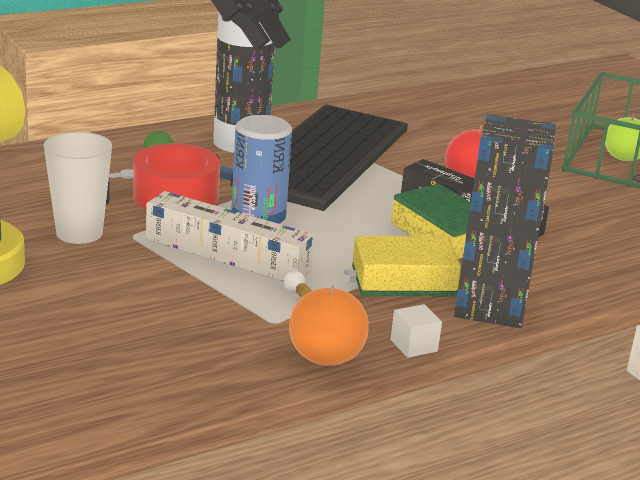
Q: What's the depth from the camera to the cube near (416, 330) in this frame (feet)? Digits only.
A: 4.0
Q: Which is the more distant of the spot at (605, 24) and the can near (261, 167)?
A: spot at (605, 24)
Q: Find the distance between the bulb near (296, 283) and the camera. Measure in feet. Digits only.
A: 4.3
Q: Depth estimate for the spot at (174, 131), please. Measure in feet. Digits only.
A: 5.6
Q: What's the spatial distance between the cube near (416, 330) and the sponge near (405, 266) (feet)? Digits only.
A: 0.4
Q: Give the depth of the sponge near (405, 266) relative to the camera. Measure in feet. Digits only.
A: 4.3
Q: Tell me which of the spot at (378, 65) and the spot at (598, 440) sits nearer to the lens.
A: spot at (598, 440)
